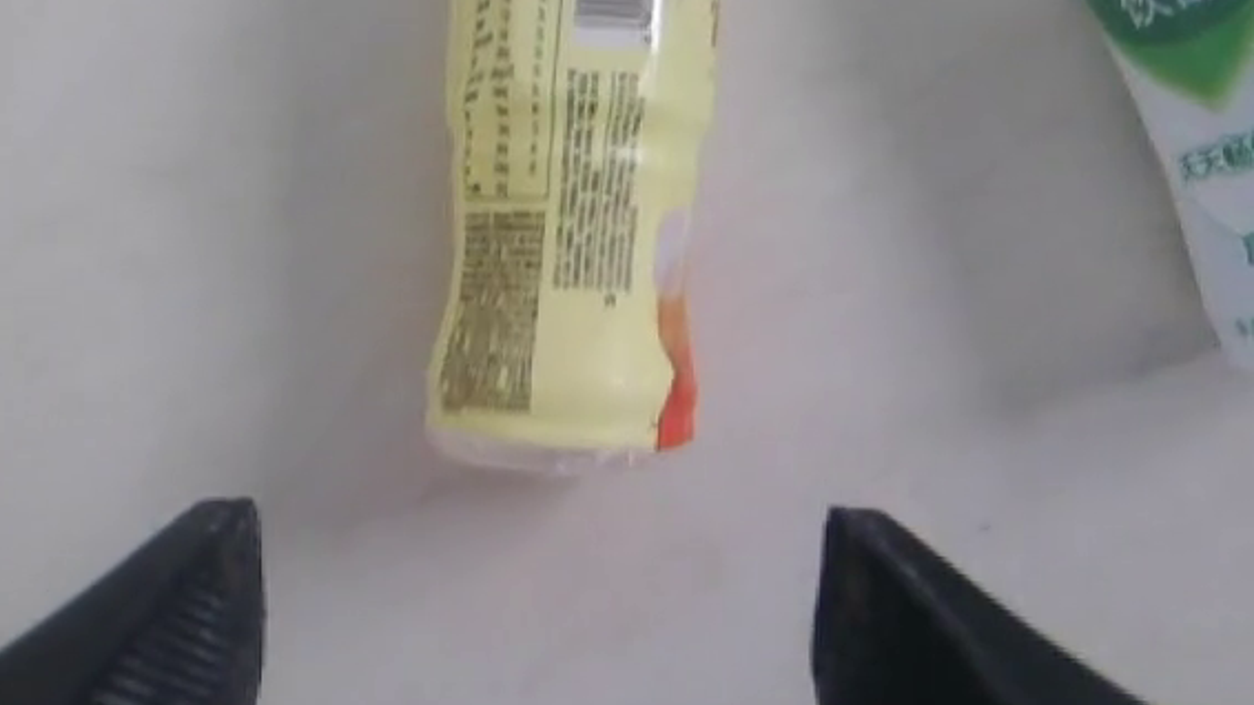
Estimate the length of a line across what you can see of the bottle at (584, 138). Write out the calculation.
Actual size ≈ 5.8 cm
Edges: (449, 130), (702, 145)
Apparent size = sqrt((702 - 449)^2 + (145 - 130)^2) = 253 px
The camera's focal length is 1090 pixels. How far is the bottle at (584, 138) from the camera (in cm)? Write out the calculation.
Depth = focal length * actual size / apparent size = 1090 * 5.8 / 253 = 25.0 cm
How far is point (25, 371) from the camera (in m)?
0.294
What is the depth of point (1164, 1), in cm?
25.4
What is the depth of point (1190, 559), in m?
0.295
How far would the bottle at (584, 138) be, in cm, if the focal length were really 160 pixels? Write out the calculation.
Depth = focal length * actual size / apparent size = 160 * 5.8 / 253 = 3.7 cm
